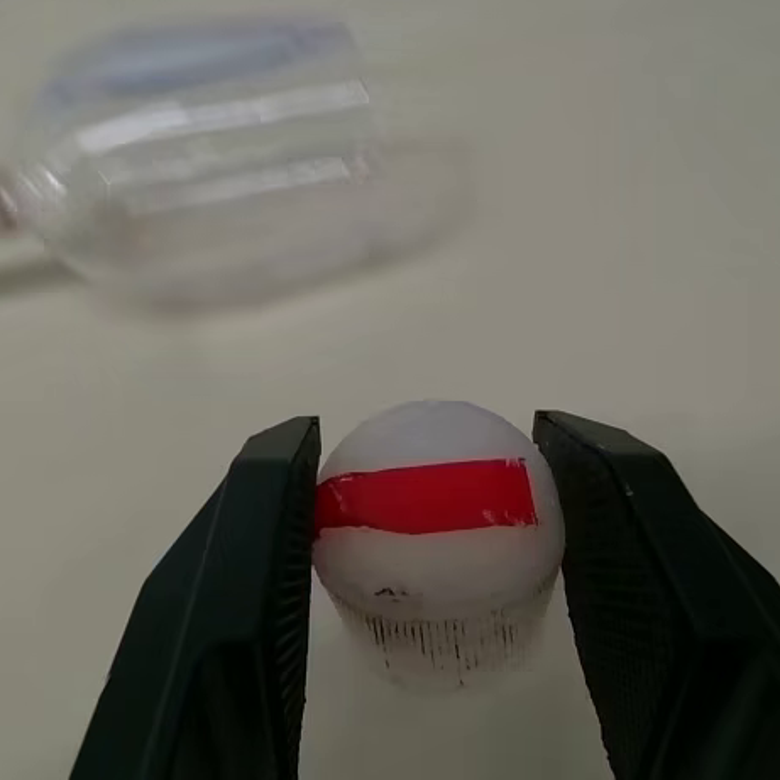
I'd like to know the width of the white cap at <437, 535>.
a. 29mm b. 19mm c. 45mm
a
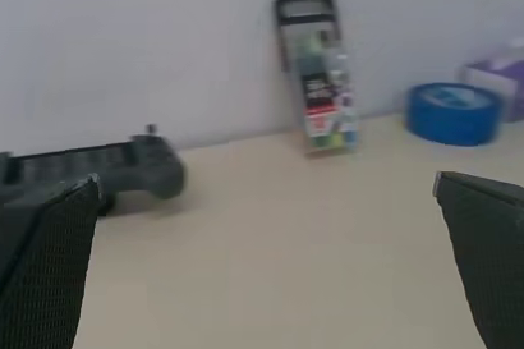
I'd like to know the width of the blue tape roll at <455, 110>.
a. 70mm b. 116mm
b
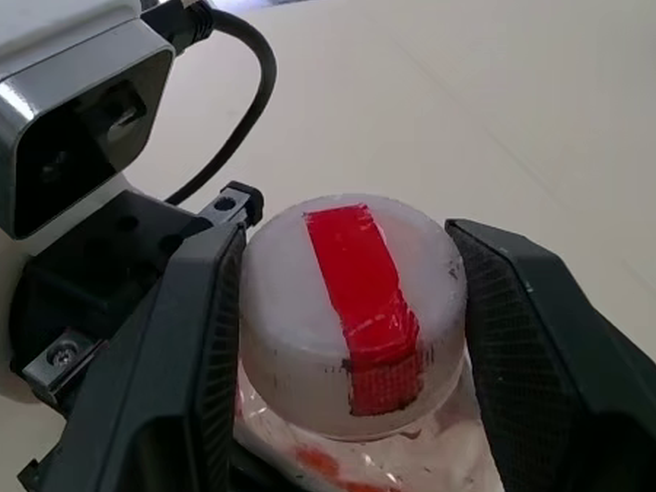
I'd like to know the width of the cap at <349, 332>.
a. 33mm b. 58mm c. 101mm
a
